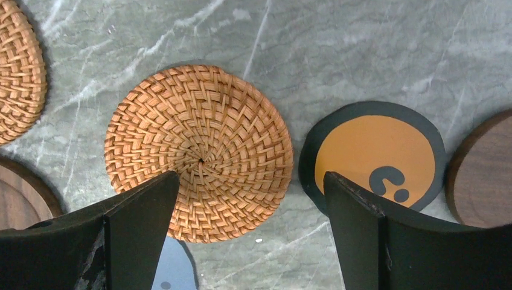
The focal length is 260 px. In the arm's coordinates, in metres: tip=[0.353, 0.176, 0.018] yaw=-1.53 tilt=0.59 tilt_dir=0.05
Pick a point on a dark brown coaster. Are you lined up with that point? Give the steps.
Dark brown coaster: pixel (479, 184)
Where the gripper would land: (250, 176)
Offset right in the image ≈ 0.140 m
Offset up in the image ≈ -0.009 m
Image right, in the arm's axes = (cos(yaw), sin(yaw)) = (cos(-1.53), sin(-1.53)) = (0.041, -0.999)
Image up, in the arm's axes = (-sin(yaw), cos(yaw)) = (0.999, 0.041)
Move = offset right * image right + offset up * image up = 0.140 * (0.041, -0.999) + (-0.009) * (0.999, 0.041) = (-0.003, -0.140) m
Goal = tip + move = (0.353, 0.176) + (-0.003, -0.140) = (0.350, 0.036) m
Length of the move = sqrt((-0.003)^2 + (-0.140)^2) = 0.140 m
Lined up (within 0.02 m)? 0.140 >= 0.02, so no
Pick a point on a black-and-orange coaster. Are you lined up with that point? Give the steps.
Black-and-orange coaster: pixel (374, 142)
Where the gripper would land: (250, 176)
Offset right in the image ≈ 0.072 m
Offset up in the image ≈ 0.017 m
Image right, in the arm's axes = (cos(yaw), sin(yaw)) = (cos(-1.53), sin(-1.53)) = (0.041, -0.999)
Image up, in the arm's axes = (-sin(yaw), cos(yaw)) = (0.999, 0.041)
Move = offset right * image right + offset up * image up = 0.072 * (0.041, -0.999) + 0.017 * (0.999, 0.041) = (0.020, -0.071) m
Goal = tip + move = (0.353, 0.176) + (0.020, -0.071) = (0.373, 0.105) m
Length of the move = sqrt(0.020^2 + (-0.071)^2) = 0.074 m
Lined up (within 0.02 m)? 0.074 >= 0.02, so no
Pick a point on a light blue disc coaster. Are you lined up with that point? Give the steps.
Light blue disc coaster: pixel (175, 276)
Where the gripper would land: (250, 176)
Offset right in the image ≈ -0.053 m
Offset up in the image ≈ -0.079 m
Image right, in the arm's axes = (cos(yaw), sin(yaw)) = (cos(-1.53), sin(-1.53)) = (0.041, -0.999)
Image up, in the arm's axes = (-sin(yaw), cos(yaw)) = (0.999, 0.041)
Move = offset right * image right + offset up * image up = -0.053 * (0.041, -0.999) + (-0.079) * (0.999, 0.041) = (-0.081, 0.050) m
Goal = tip + move = (0.353, 0.176) + (-0.081, 0.050) = (0.272, 0.226) m
Length of the move = sqrt((-0.081)^2 + 0.050^2) = 0.095 m
Lined up (within 0.02 m)? 0.095 >= 0.02, so no
